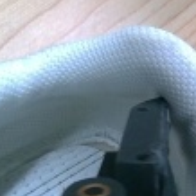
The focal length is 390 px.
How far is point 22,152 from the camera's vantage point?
0.163m

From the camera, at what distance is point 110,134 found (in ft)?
0.548

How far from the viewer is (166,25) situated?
0.221 m

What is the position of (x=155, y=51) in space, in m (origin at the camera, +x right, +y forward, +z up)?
(0.015, 0.098, 0.012)

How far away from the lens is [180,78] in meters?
0.097

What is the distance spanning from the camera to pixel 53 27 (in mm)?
201

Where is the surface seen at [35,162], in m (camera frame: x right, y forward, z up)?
(-0.025, 0.167, -0.027)

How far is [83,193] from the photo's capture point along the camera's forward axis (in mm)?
72

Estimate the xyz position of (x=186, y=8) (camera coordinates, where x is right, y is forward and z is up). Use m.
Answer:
(0.053, 0.231, 0.054)

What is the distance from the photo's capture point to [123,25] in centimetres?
21.3

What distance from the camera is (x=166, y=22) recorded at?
222 mm

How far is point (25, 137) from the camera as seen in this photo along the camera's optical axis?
0.157 m
